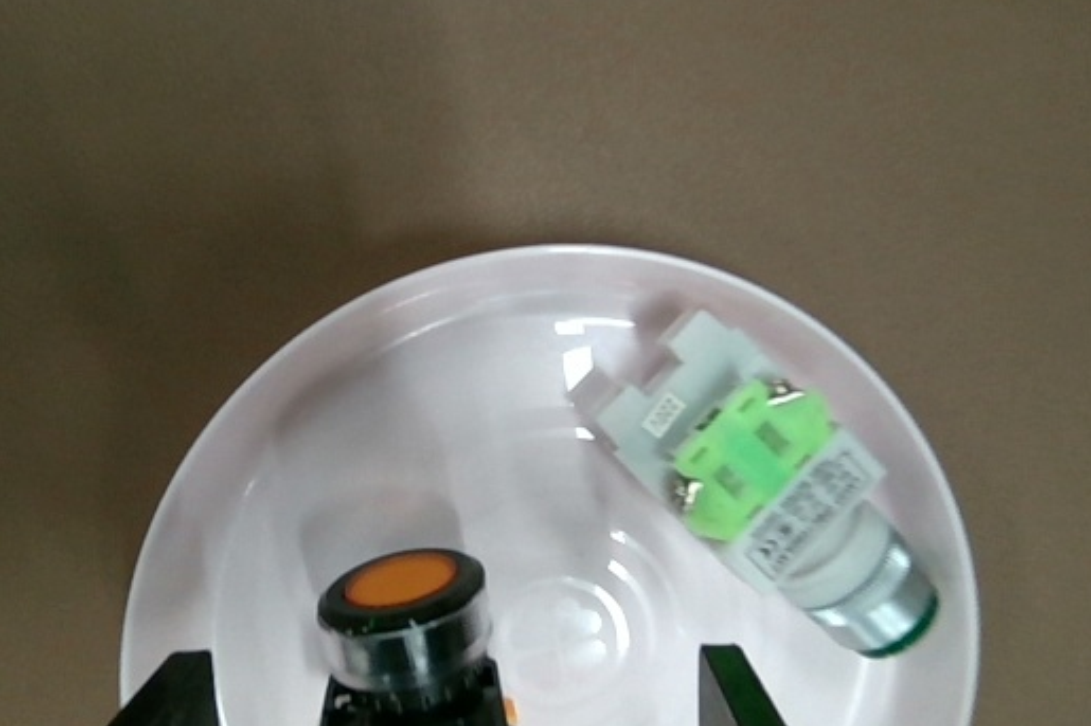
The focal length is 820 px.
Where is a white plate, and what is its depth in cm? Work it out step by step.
Location: (414, 424)
Endpoints: (140, 557), (969, 557)
Apparent span = 969 - 140 = 829 px
Real span: about 17.3 cm
Depth = focal length * real span / apparent span = 820 * 17.3 / 829 = 17.1 cm
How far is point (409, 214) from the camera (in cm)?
17.6
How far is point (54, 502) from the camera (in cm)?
17.5
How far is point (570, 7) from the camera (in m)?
0.17
